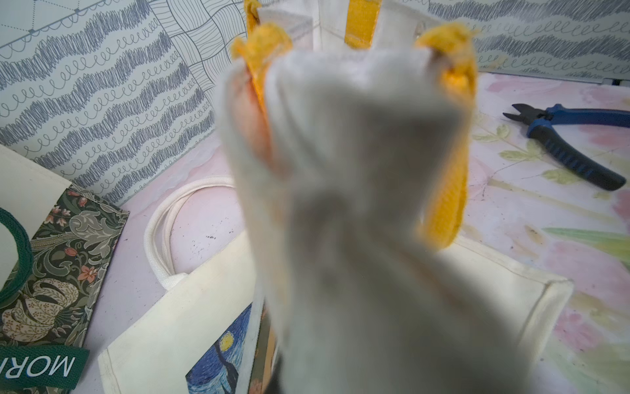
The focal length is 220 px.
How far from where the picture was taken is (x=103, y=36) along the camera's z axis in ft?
1.26

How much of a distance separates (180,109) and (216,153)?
13.8 cm

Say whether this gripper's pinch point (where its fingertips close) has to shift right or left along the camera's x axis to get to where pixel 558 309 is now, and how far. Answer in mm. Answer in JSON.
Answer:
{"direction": "right", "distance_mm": 199}

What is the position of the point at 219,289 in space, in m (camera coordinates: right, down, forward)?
(-0.115, 0.116, 0.280)

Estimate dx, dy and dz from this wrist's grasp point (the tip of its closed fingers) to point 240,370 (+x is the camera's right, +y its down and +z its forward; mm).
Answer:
(-70, 118, 126)

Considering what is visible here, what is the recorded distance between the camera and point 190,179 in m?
0.46

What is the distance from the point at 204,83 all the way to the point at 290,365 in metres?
0.60

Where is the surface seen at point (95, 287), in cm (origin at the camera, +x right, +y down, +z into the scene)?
(-33.0, 13.8, 33.9)

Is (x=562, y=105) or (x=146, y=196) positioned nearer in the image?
(x=562, y=105)

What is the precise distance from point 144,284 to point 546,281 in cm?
47.6

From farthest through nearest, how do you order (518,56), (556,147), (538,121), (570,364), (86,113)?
(518,56)
(86,113)
(538,121)
(556,147)
(570,364)

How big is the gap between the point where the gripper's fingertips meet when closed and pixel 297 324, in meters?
0.06

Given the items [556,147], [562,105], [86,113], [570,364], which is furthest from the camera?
[86,113]

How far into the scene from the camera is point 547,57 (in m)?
0.41

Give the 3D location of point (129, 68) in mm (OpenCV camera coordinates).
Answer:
(-347, -221, 424)

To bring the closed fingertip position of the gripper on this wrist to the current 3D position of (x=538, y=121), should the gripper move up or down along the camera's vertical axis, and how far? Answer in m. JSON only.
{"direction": "up", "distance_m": 0.137}

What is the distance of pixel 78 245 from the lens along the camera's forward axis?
0.35 m

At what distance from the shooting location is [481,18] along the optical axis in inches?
16.94

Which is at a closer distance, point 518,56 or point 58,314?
point 58,314

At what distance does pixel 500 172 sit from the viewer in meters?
0.29

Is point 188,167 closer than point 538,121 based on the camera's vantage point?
No

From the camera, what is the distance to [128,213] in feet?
1.44

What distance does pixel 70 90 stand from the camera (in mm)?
381

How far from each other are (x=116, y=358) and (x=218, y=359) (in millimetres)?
123

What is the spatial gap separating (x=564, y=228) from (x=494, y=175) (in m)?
0.08

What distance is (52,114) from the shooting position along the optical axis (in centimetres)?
37.5

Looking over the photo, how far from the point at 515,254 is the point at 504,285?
53 mm
